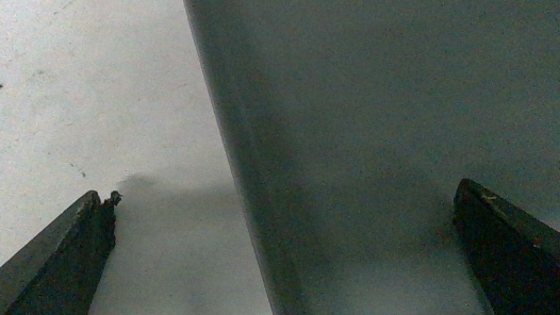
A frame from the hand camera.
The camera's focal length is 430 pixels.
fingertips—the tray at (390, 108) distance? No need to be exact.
2 in
